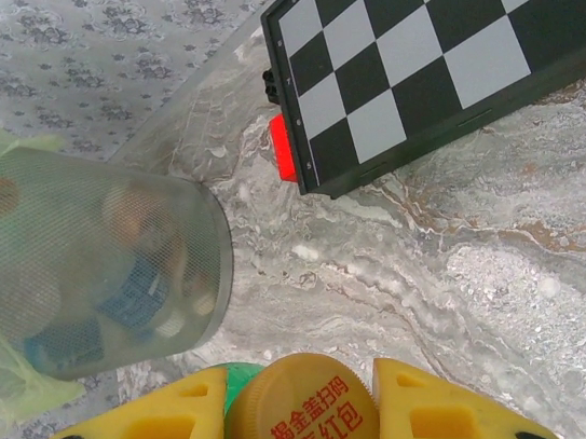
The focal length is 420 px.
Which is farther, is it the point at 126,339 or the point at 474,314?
the point at 126,339

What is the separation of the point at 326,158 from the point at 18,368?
0.927 feet

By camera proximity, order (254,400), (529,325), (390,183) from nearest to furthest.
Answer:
(254,400)
(529,325)
(390,183)

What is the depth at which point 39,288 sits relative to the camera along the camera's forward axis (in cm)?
30.9

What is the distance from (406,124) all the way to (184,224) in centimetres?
24.8

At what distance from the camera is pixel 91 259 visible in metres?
0.34

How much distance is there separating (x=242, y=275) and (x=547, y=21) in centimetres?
34.1

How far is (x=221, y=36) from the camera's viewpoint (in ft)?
1.70

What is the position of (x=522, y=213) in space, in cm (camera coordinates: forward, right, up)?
(26.6, 14.6, 0.4)

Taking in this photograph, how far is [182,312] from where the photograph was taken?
41.9 cm

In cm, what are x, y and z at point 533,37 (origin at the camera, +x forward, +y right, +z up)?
(23.1, 13.2, 10.0)

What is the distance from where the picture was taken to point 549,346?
0.25m

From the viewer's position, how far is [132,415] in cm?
6.9

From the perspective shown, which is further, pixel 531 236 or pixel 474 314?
pixel 474 314

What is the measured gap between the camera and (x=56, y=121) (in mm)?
616

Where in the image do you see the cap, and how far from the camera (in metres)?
(302,424), 0.073 metres

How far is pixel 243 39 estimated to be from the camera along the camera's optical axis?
49.4 centimetres

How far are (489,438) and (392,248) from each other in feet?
0.90
